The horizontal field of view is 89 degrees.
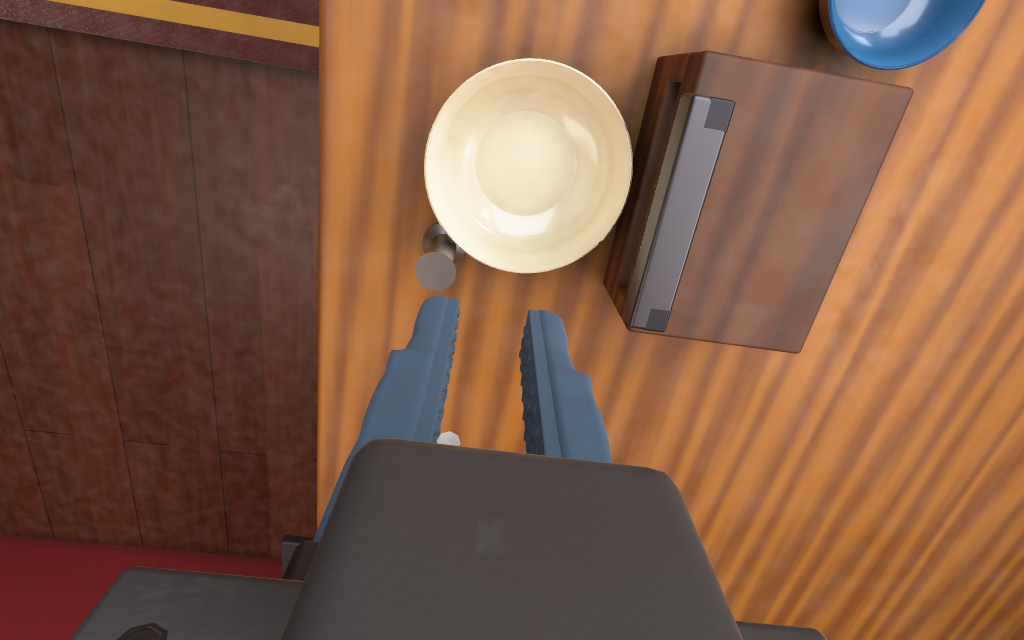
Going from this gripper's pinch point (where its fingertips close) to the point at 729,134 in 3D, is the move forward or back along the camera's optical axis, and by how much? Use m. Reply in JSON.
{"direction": "forward", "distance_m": 0.217}

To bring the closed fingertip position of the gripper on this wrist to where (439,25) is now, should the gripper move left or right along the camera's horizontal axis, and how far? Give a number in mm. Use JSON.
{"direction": "left", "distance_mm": 56}

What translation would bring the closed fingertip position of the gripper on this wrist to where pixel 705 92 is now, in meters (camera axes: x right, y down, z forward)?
(0.145, -0.164, 0.205)

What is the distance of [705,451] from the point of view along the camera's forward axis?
659mm

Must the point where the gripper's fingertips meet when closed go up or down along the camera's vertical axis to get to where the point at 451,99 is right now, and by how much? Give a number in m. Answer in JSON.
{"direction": "up", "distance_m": 0.181}

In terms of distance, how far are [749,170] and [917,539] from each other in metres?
0.662

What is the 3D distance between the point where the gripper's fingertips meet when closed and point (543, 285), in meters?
0.396

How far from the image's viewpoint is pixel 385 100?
48.0 cm

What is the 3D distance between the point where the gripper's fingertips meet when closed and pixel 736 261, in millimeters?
325

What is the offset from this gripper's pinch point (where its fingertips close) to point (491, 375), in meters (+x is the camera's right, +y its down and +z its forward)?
(-0.017, 0.062, 0.436)

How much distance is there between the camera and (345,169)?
50.5 centimetres

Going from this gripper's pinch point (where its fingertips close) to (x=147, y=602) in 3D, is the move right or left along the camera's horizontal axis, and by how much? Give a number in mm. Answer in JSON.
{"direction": "left", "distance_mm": 30}

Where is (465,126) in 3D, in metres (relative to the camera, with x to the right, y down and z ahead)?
(-0.042, -0.175, 0.475)

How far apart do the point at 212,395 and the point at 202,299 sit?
0.304 metres

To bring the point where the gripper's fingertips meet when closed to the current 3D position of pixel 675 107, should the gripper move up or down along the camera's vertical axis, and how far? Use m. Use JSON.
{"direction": "up", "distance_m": 0.166}

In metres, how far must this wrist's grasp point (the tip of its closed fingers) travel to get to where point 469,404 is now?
0.465

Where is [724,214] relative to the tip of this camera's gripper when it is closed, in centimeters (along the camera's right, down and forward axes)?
(17.3, -8.5, 24.2)

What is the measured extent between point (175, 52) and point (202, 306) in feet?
2.015

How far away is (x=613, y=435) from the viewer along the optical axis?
0.645m

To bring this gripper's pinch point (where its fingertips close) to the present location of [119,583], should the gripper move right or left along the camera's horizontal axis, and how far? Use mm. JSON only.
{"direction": "left", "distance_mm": 34}
